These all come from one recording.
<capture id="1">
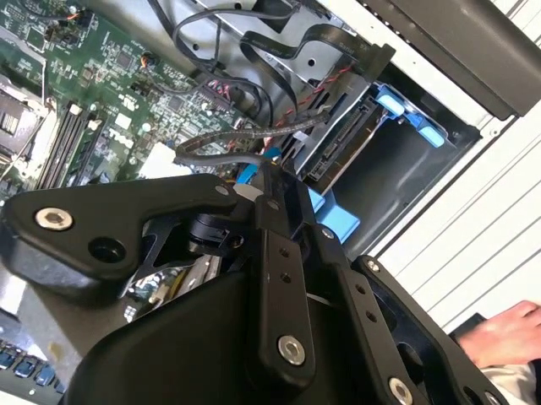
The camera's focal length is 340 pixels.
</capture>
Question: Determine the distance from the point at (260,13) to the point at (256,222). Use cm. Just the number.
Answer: 17.1

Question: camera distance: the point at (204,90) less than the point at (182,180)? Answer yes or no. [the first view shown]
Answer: No

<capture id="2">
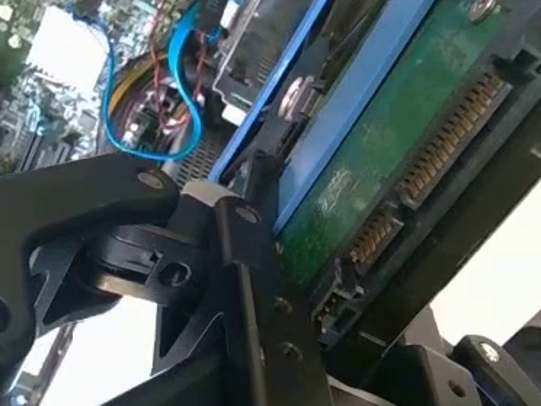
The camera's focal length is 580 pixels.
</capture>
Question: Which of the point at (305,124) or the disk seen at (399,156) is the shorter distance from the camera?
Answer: disk seen at (399,156)

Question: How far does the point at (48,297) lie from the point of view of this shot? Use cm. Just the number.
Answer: 9.7

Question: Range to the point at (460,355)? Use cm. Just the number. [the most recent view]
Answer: 11.8

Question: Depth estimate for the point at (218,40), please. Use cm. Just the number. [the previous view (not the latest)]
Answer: 30.3

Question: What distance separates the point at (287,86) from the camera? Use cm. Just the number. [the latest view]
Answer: 17.8

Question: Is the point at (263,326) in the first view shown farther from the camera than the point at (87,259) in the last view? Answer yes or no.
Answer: No

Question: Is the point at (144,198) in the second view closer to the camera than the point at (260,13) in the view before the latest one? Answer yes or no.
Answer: Yes

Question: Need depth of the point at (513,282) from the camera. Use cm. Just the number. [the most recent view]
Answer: 49.3

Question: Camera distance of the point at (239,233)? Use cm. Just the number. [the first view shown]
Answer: 11.3

